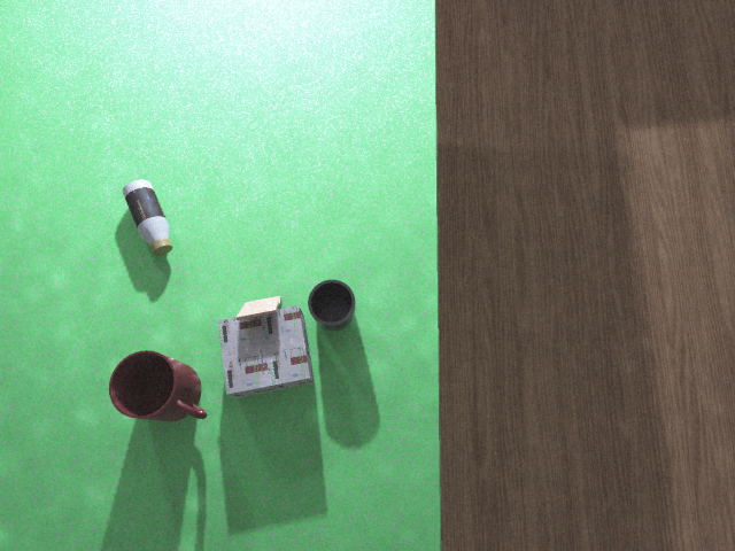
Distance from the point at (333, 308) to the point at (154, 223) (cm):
31.1 cm
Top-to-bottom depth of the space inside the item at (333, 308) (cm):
6.2 cm
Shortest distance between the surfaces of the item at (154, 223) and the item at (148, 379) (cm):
17.1 cm
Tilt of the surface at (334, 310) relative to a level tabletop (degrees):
0 degrees
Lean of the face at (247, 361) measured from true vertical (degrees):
90 degrees
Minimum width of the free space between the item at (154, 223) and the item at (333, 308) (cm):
24.5 cm
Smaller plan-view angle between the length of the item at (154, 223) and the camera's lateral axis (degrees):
63 degrees
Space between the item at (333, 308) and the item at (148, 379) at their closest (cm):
19.3 cm
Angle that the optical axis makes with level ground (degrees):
73 degrees
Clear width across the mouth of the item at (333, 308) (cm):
6.0 cm
